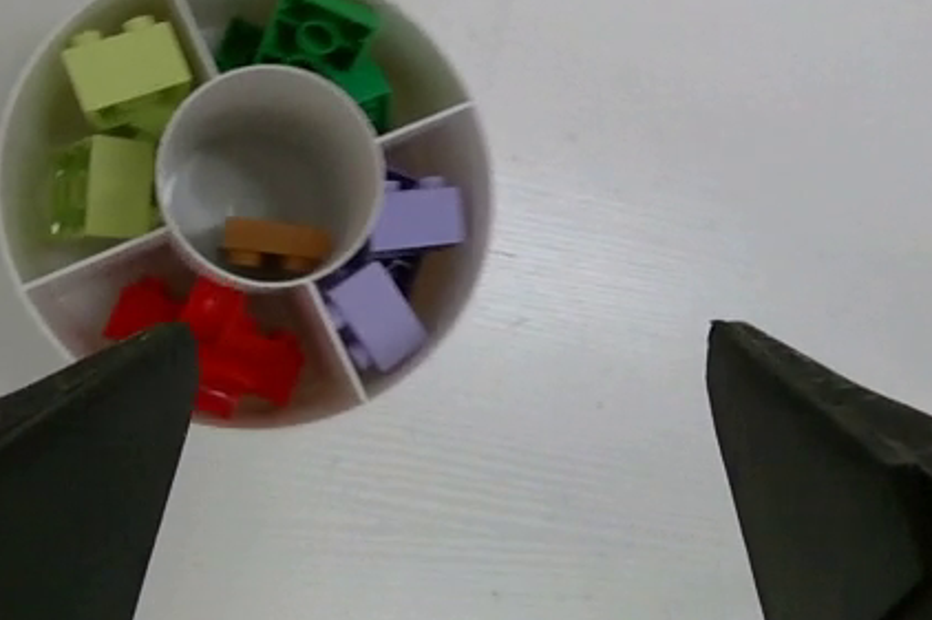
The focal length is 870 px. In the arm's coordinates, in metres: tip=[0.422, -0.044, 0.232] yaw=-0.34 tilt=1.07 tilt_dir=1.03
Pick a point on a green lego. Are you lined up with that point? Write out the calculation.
Green lego: at (102, 177)
Spot straight below the gripper: (320, 354)
Gap right in the picture ≈ -0.067 m
Gap up in the picture ≈ 0.055 m
Picture right, in the arm's axes = (cos(yaw), sin(yaw)) = (cos(-0.34), sin(-0.34)) = (0.943, -0.333)
Picture up, in the arm's axes = (-sin(yaw), cos(yaw)) = (0.333, 0.943)
Move = gap right * picture right + gap up * picture up = -0.067 * (0.943, -0.333) + 0.055 * (0.333, 0.943) = (-0.045, 0.074) m
New position = tip + move = (0.422, -0.044) + (-0.045, 0.074) = (0.377, 0.030) m
Length of the move = sqrt((-0.045)^2 + 0.074^2) = 0.087 m
Lined up (within 0.02 m)? 0.087 >= 0.02, so no
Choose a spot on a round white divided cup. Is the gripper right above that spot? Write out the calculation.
Round white divided cup: at (268, 140)
Spot straight below the gripper: (320, 354)
Gap right in the picture ≈ -0.017 m
Gap up in the picture ≈ 0.069 m
Picture right, in the arm's axes = (cos(yaw), sin(yaw)) = (cos(-0.34), sin(-0.34)) = (0.943, -0.333)
Picture up, in the arm's axes = (-sin(yaw), cos(yaw)) = (0.333, 0.943)
Move = gap right * picture right + gap up * picture up = -0.017 * (0.943, -0.333) + 0.069 * (0.333, 0.943) = (0.007, 0.071) m
New position = tip + move = (0.422, -0.044) + (0.007, 0.071) = (0.429, 0.027) m
Length of the move = sqrt(0.007^2 + 0.071^2) = 0.071 m
Lined up (within 0.02 m)? 0.071 >= 0.02, so no
